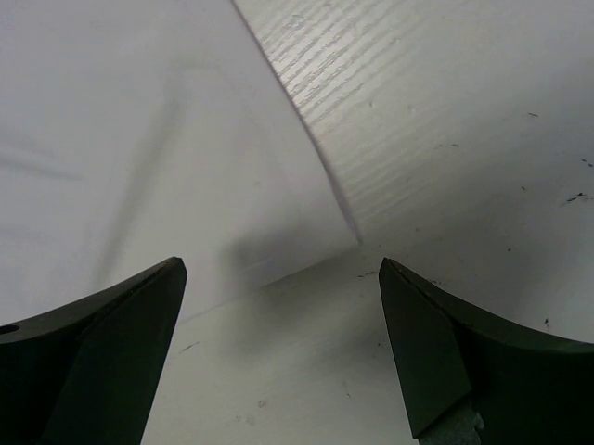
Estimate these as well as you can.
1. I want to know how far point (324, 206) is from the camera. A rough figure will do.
16 centimeters
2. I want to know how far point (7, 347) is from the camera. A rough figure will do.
6 centimeters
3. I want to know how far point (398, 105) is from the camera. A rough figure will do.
14 centimeters
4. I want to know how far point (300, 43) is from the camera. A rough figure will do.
15 centimeters
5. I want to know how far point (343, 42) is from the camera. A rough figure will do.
14 centimeters
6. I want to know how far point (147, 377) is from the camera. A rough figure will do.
11 centimeters
